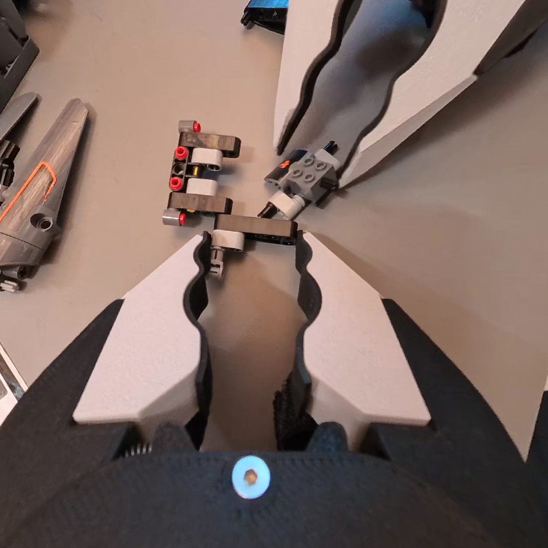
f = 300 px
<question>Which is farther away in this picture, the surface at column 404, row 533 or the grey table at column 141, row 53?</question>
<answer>grey table at column 141, row 53</answer>
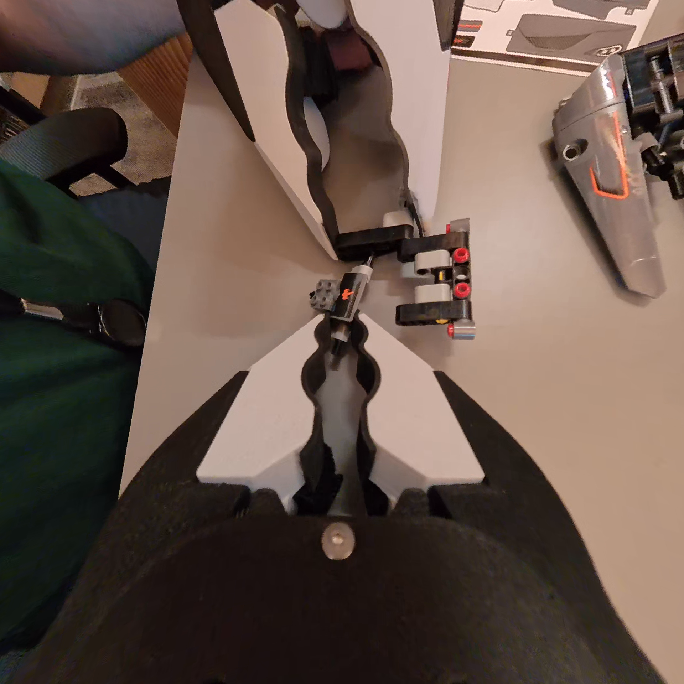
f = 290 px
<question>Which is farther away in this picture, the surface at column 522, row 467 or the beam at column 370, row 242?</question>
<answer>beam at column 370, row 242</answer>
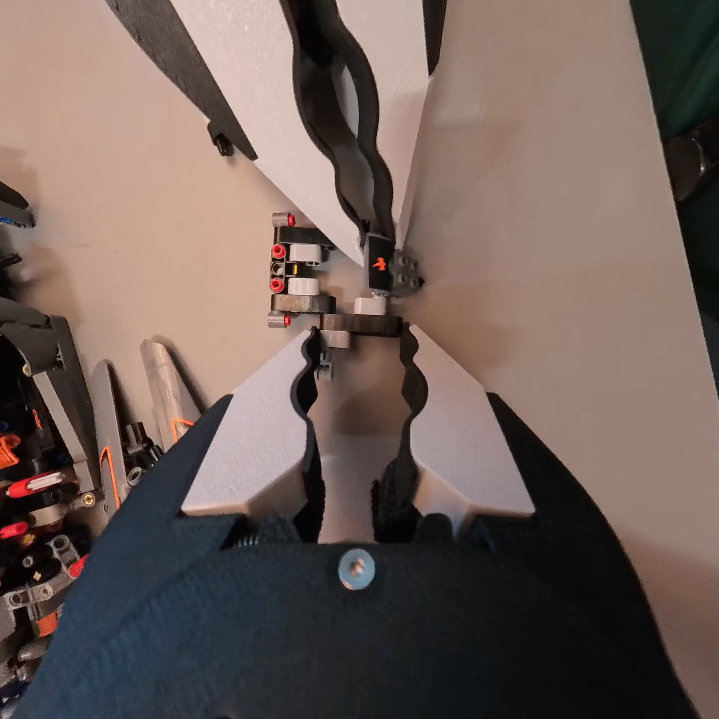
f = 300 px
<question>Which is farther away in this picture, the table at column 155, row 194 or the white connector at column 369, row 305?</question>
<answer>table</answer>
